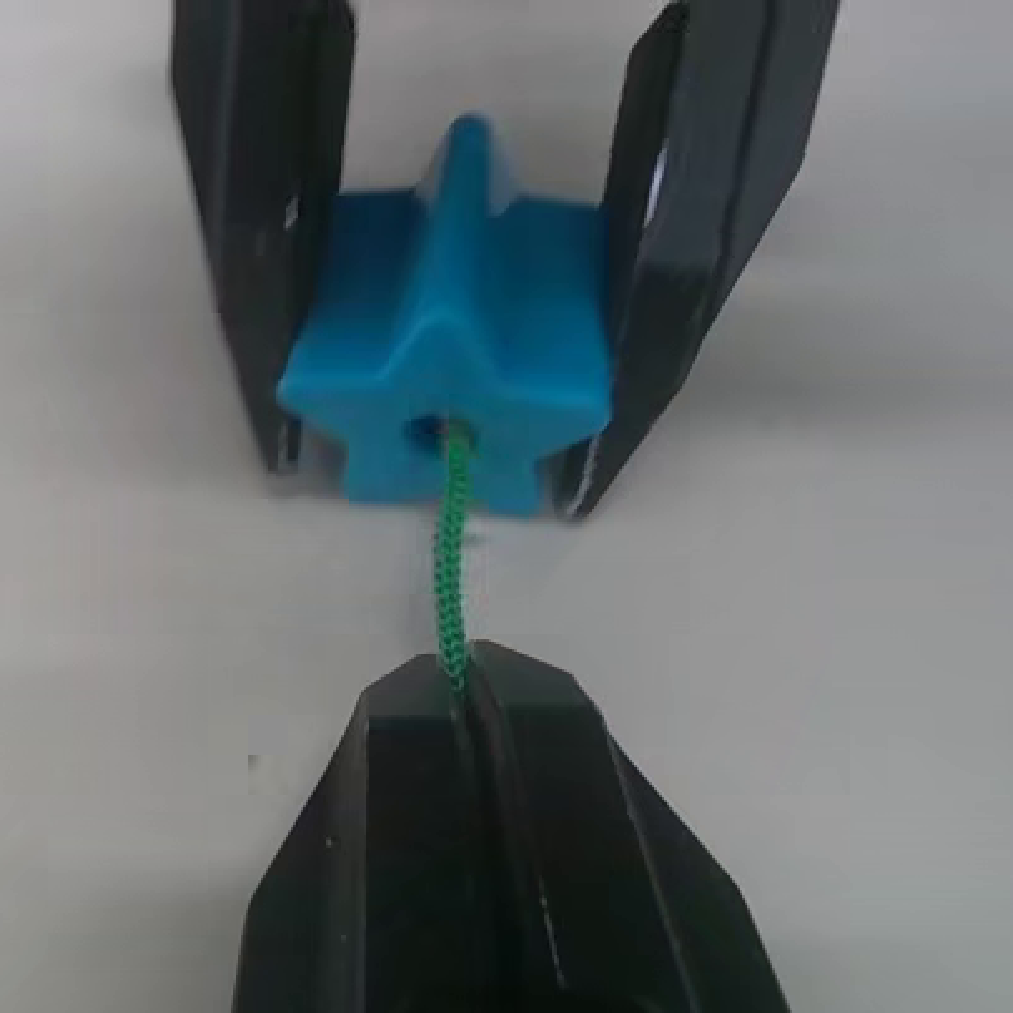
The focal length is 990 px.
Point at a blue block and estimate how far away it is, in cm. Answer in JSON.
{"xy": [460, 287], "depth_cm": 9.1}
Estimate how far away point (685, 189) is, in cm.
8.9
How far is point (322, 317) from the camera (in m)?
0.10
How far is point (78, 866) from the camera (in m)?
0.09
